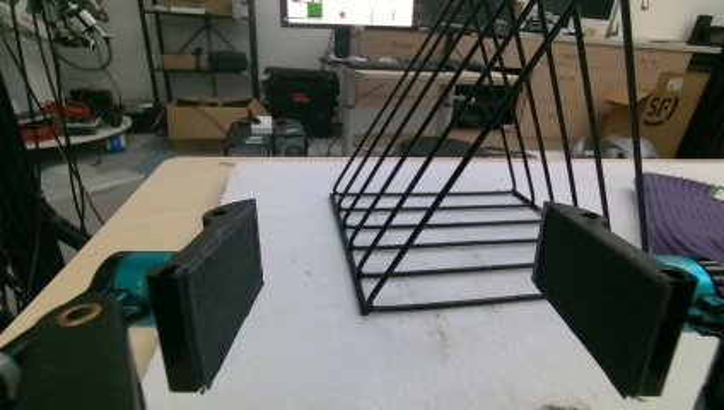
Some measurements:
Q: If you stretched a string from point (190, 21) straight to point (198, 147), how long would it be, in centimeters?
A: It comes to 113.6 cm.
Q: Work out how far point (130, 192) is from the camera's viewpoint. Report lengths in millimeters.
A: Looks like 1828 mm.
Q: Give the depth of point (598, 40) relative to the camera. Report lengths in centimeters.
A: The camera is 280.7 cm from point (598, 40).
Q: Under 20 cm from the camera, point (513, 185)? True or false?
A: false
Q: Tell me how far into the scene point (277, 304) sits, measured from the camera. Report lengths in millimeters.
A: I'd estimate 207 mm.
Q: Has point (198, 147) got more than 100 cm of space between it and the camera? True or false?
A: true
